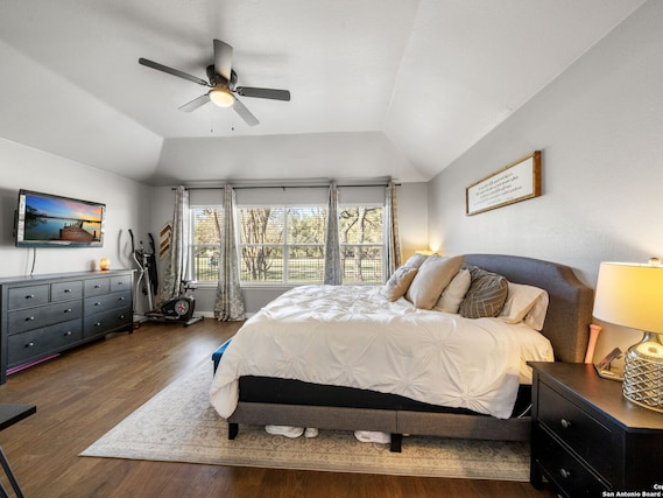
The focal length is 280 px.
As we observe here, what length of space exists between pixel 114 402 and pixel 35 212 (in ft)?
8.09

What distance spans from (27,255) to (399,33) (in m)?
4.48

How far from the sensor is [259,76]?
267 centimetres

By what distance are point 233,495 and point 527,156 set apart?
2.87 meters

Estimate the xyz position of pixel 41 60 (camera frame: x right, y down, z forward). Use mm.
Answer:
(-2546, -1657, 2437)

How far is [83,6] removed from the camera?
76.5 inches

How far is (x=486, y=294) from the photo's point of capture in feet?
6.32

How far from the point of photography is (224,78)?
90.0 inches

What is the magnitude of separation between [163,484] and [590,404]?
2042 millimetres

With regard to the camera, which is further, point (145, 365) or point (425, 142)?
point (425, 142)

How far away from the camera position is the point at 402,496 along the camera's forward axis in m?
1.41

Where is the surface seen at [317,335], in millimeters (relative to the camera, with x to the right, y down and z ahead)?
(-86, 523, 1698)

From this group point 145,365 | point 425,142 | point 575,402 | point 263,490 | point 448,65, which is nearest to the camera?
point 575,402

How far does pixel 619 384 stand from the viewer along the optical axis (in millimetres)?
1268

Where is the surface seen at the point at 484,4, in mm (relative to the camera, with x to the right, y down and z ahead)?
(920, -1477, 1694)

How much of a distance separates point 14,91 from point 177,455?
351 centimetres

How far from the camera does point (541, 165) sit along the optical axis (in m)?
2.05

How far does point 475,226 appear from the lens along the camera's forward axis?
303 centimetres

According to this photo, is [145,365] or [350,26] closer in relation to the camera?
[350,26]

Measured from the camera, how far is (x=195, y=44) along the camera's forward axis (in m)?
2.28

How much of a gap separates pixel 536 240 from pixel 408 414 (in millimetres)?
1552

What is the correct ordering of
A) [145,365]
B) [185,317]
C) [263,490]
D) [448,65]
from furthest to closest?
[185,317], [145,365], [448,65], [263,490]

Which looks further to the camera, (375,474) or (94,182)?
(94,182)
